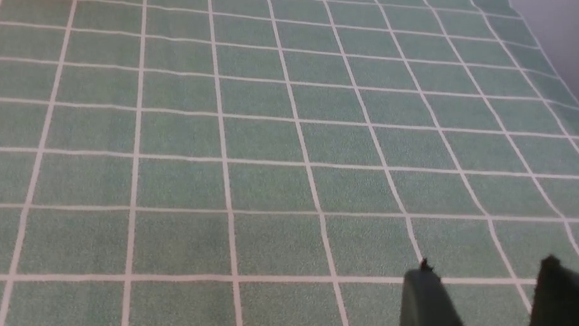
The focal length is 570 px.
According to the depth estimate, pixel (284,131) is 13.7 in from the camera.
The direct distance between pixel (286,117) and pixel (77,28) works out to 6.1 in.
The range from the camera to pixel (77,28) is 15.0 in.
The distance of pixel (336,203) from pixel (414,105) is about 4.6 in.
